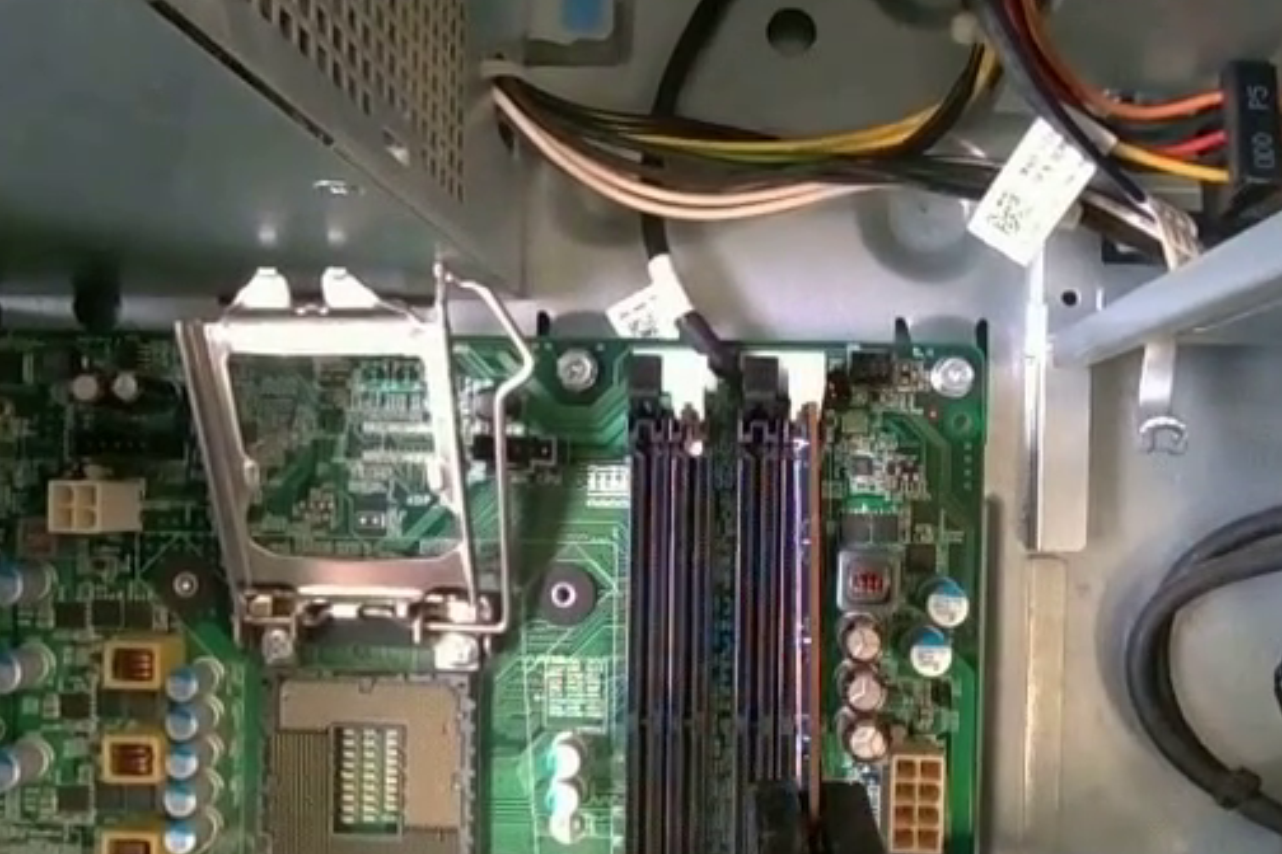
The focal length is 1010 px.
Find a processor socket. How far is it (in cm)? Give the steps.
Pixel: (365, 771)
Endpoints: (268, 782), (474, 782)
Size in the image = 474 - 268 = 206 px
Real size ≈ 4.1 cm
Distance from the camera = focal length * real size / size in the image = 1010 * 4.1 / 206 = 20.1 cm
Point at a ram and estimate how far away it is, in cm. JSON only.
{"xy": [810, 646], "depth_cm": 18.4}
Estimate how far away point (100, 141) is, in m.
0.114
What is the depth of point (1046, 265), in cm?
19.8
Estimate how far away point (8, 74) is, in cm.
9.5
